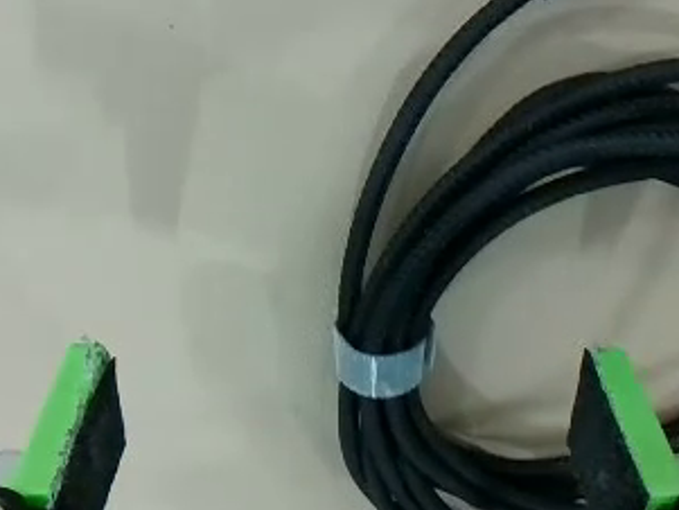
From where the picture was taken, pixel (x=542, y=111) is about 14.5 centimeters away.
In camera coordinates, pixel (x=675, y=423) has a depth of 19.1 centimeters.
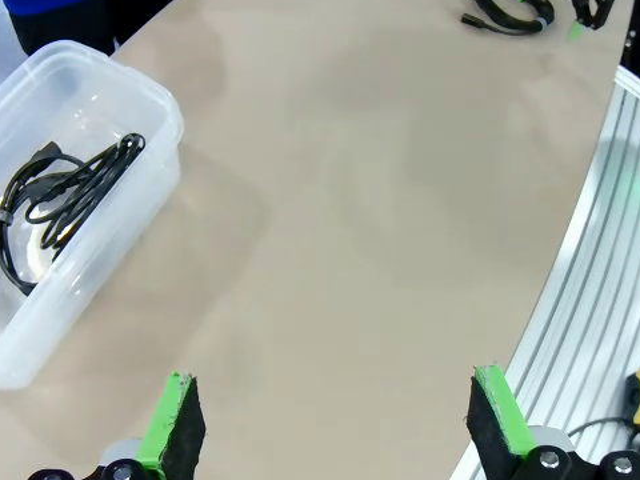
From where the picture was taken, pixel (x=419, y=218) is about 50.1 centimeters away.
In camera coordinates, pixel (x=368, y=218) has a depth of 49.7 centimeters.
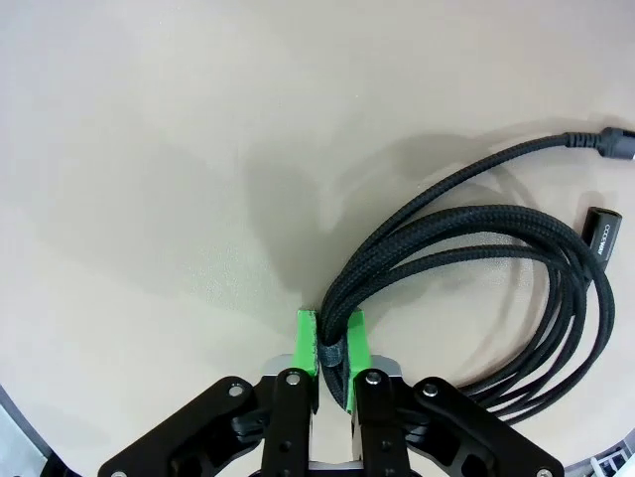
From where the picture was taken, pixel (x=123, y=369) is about 17.8 centimeters away.
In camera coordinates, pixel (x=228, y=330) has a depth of 16.1 centimeters.
